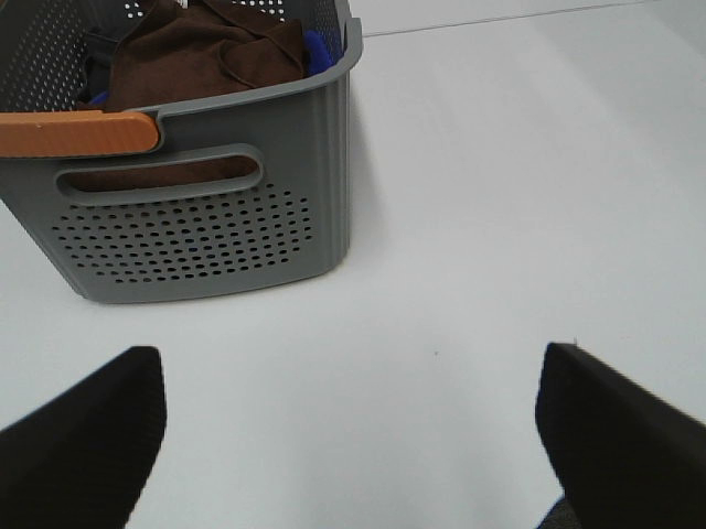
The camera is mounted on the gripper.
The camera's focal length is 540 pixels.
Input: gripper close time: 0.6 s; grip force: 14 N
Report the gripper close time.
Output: 0.6 s
Input: Work out which of the orange handle at (78, 132) and point (569, 440) is closer to the camera.
Output: Point (569, 440).
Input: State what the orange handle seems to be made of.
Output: It seems to be made of plastic.
Input: Depth check: is the dark brown towel at (205, 54) in front of point (485, 492) from the camera's point of view?
Output: No
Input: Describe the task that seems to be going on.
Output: The gripper seems to be handling cloths in a basket, perhaps to take them out or put them in.
Input: Point (44, 160) or point (288, 387): which one is farther away from the camera?
Output: Point (288, 387), it's more distant.
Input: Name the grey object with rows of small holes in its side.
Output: It is a laundry-style basket.
